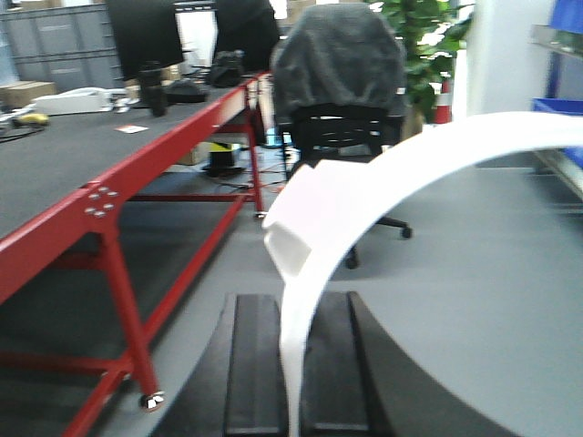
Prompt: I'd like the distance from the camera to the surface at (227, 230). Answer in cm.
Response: Estimated at 254.8 centimeters.

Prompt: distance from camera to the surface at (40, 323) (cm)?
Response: Its depth is about 194.0 centimeters.

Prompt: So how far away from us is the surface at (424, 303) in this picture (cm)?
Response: 182.1 centimeters or so.

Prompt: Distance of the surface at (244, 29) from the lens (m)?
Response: The depth is 2.513 meters.

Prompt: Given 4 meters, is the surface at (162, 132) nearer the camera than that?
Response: Yes

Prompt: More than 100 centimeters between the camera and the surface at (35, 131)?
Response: Yes

